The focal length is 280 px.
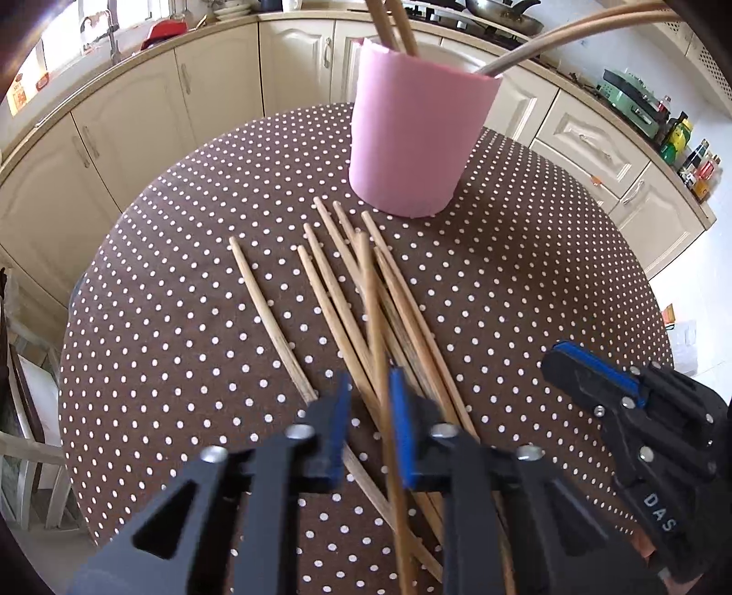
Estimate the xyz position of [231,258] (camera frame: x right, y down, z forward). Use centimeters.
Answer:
(-8.6, -3.0, 16.0)

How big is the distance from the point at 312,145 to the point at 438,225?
137 millimetres

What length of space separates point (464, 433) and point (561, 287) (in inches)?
6.60

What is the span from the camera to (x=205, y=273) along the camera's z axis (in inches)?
6.08

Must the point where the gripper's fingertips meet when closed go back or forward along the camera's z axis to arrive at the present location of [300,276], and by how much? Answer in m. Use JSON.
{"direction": "forward", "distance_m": 0.030}

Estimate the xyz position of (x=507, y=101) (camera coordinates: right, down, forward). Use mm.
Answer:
(464, -684, 668)

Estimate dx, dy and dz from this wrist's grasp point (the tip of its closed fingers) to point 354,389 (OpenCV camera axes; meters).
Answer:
(-0.006, 0.006, 0.005)

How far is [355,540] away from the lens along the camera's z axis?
10.0cm

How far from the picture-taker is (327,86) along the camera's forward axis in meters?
0.920

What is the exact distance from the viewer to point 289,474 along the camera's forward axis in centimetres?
6.1

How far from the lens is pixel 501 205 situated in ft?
0.698

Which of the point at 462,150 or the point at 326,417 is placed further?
the point at 462,150

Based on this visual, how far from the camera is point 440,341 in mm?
151

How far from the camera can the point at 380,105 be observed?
12.5 centimetres

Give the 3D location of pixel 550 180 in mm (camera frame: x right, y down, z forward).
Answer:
(209, -145, 250)

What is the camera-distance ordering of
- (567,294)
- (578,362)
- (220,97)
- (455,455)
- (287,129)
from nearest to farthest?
(455,455) < (578,362) < (567,294) < (287,129) < (220,97)

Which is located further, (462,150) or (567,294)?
(567,294)

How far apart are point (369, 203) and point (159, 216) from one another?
0.168 metres

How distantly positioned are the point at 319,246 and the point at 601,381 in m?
0.173

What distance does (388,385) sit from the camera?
134 mm

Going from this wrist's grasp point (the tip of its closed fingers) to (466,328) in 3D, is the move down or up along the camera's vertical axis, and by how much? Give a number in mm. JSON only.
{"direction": "up", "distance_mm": 22}

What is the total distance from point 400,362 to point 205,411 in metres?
0.106

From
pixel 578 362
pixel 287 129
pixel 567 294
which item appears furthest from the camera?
pixel 287 129

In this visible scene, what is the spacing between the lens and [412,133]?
13.2 cm

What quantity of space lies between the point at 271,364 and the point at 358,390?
4.7cm

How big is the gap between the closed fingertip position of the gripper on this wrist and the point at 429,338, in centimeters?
4.1
